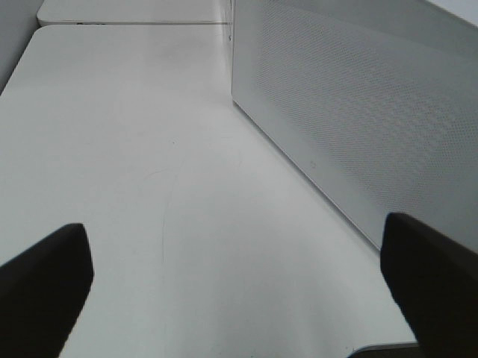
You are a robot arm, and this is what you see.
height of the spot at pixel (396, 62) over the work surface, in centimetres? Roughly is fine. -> Its height is 20 centimetres.
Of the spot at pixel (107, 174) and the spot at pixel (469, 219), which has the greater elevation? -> It's the spot at pixel (469, 219).
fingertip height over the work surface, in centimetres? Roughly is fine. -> The tips are 25 centimetres up.
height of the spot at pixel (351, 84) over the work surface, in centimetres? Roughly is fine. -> It's 16 centimetres up.
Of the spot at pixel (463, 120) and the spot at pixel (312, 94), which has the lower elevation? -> The spot at pixel (312, 94) is lower.
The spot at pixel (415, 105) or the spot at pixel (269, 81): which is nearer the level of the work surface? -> The spot at pixel (269, 81) is lower.
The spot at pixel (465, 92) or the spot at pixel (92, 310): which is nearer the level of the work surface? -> The spot at pixel (92, 310) is lower.
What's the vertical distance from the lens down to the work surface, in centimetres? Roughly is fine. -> It's 36 centimetres up.
